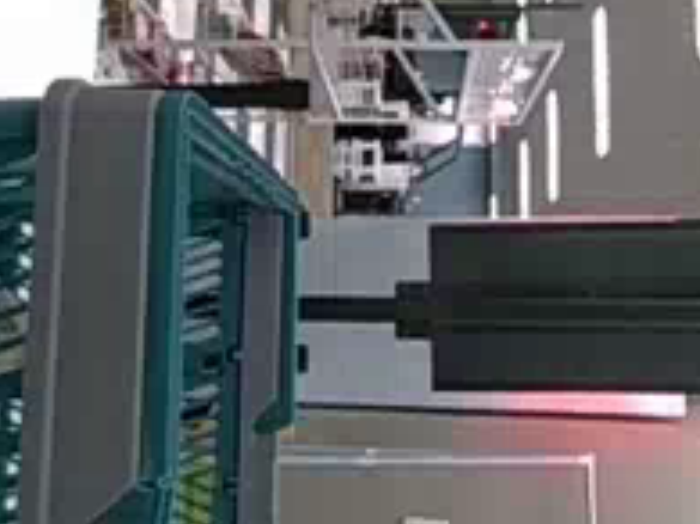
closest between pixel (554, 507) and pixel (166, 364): Pixel (166, 364)
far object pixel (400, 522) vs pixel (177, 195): Pixel (400, 522)
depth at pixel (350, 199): 673 centimetres
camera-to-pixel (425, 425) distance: 227 centimetres
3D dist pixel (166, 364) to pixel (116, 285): 4 centimetres
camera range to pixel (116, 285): 30 centimetres
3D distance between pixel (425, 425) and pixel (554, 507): 41 centimetres
